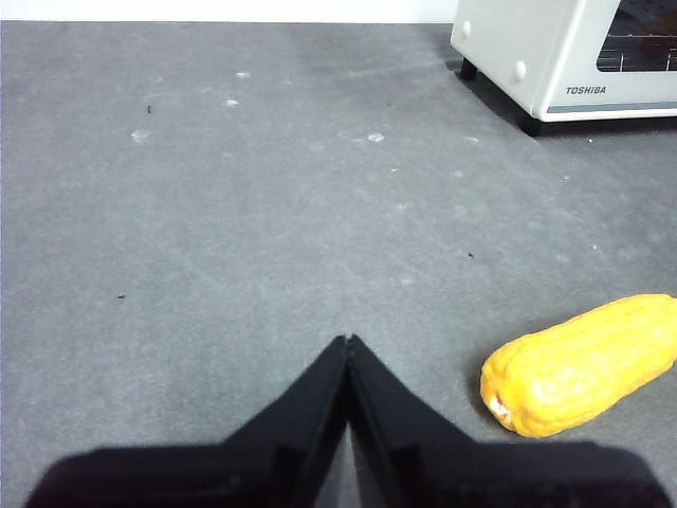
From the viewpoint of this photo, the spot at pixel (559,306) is 29.5cm away.
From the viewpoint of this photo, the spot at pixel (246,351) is 25.2cm away.
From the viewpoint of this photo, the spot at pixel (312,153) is 41.4cm away.
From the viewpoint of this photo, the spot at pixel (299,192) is 36.8cm away.
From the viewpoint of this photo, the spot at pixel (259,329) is 26.4cm away.
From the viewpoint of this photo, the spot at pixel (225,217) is 33.7cm away.
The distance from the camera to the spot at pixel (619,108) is 44.7cm.
